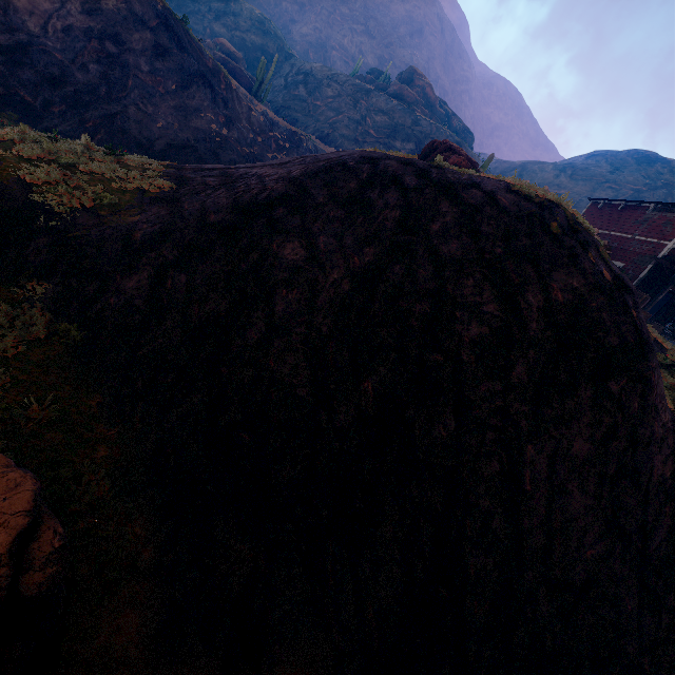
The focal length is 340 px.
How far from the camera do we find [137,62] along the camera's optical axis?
68.5ft

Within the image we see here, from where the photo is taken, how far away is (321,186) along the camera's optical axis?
10594mm

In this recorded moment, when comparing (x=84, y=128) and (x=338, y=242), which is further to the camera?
(x=84, y=128)

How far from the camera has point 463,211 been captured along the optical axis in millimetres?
8891

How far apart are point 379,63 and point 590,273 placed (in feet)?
267

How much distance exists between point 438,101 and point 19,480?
212 feet

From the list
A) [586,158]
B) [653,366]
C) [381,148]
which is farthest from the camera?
[586,158]

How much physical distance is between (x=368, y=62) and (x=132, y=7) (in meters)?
61.2

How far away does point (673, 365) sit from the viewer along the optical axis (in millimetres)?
12297

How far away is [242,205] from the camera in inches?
390

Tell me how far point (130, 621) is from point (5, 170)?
10562mm

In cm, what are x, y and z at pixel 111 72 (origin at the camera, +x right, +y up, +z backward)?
(-1321, 1549, -1970)

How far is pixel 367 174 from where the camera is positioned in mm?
10758

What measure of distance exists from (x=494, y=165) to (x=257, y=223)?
71950 millimetres

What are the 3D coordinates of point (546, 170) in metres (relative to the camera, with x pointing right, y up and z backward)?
(36.97, 29.52, -59.59)

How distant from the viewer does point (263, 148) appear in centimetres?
2880

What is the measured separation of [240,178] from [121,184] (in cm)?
371

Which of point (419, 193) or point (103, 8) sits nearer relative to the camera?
point (419, 193)

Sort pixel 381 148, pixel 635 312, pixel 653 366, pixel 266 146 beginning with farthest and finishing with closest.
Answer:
pixel 381 148
pixel 266 146
pixel 635 312
pixel 653 366

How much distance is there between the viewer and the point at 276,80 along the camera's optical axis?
52.8 m

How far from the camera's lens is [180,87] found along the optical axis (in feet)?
75.6

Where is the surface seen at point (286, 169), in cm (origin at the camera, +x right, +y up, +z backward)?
(-190, 626, -1255)

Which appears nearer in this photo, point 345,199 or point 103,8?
point 345,199
